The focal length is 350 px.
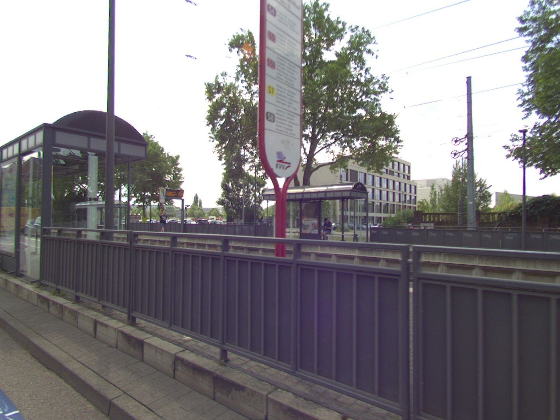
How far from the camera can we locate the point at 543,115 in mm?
19441

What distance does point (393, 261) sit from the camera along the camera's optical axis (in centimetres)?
1269

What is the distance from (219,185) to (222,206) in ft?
11.9

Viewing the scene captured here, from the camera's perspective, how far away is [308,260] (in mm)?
14986

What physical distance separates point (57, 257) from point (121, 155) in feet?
12.5

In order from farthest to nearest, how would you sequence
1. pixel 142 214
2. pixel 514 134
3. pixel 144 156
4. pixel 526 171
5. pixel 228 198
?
pixel 228 198 > pixel 142 214 > pixel 514 134 > pixel 526 171 > pixel 144 156

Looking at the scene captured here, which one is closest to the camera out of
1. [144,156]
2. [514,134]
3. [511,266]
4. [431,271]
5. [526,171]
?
[144,156]

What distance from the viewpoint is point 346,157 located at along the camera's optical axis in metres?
33.6

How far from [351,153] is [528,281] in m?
26.5

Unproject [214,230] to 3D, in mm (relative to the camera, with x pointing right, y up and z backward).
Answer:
(-4831, -1459, -25282)

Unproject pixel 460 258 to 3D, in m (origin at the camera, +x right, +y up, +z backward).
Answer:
(5.72, -1.50, -11.45)

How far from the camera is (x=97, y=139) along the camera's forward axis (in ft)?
19.9

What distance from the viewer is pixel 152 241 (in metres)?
22.6

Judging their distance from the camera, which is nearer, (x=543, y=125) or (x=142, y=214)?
(x=543, y=125)

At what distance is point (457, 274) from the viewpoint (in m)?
11.4

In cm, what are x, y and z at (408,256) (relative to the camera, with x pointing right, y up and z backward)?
(447, -158, -1246)

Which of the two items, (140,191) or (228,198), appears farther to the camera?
(228,198)

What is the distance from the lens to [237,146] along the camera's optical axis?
29721 millimetres

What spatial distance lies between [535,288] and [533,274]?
0.95 m

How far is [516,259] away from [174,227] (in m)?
23.8

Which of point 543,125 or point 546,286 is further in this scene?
point 543,125

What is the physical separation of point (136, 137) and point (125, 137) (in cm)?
22

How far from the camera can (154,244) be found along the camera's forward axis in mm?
22687
